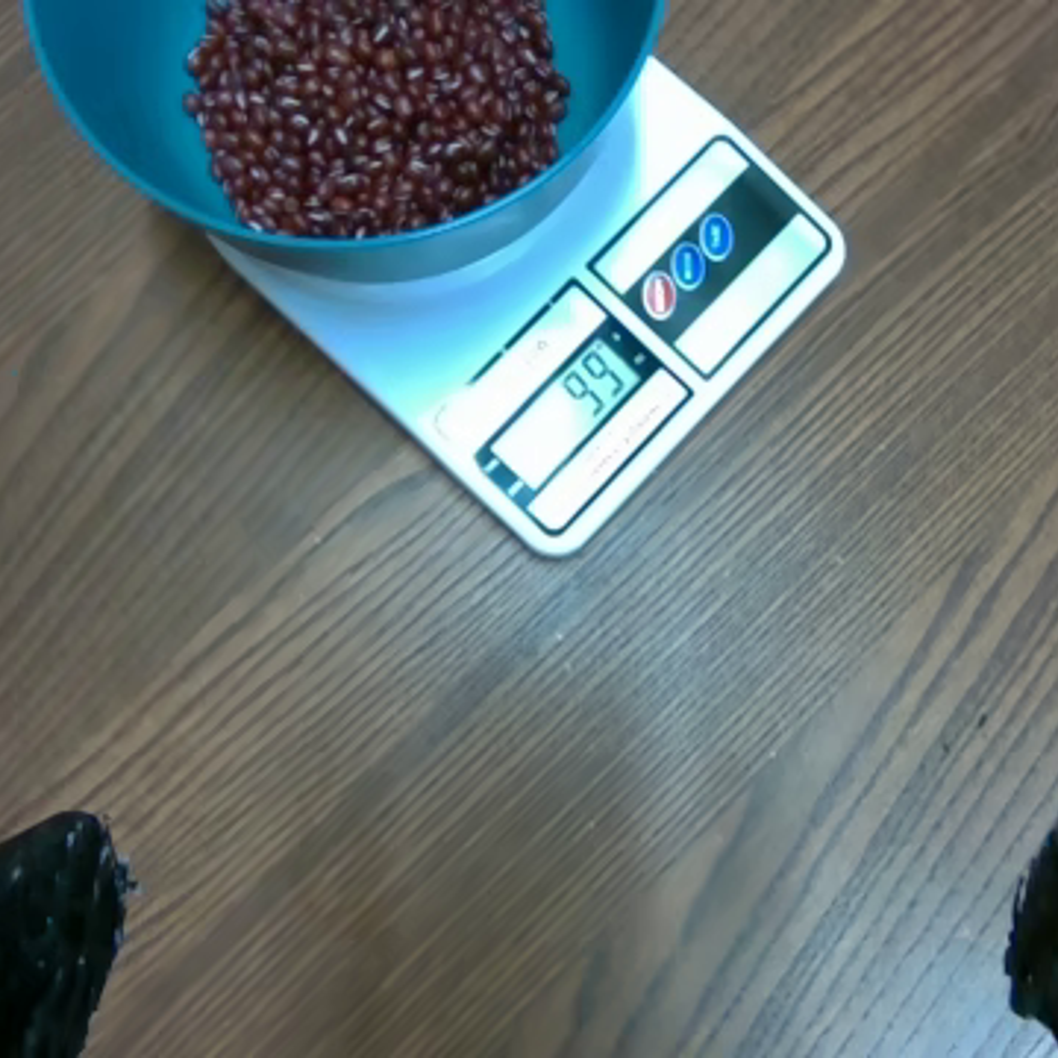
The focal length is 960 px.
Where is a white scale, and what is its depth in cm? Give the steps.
Pixel: (553, 357)
Edge pixels: (385, 411), (691, 89)
Span in the image = √((691 − 385)² + (411 − 89)²) = 444 px
Actual span ≈ 15.2 cm
Distance from the camera = focal length × actual span / span in the image = 960 × 15.2 / 444 = 32.9 cm
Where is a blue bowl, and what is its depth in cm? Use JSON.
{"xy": [116, 45], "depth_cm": 26.8}
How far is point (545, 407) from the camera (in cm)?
31.2
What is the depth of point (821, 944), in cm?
30.6
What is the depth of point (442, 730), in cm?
31.3
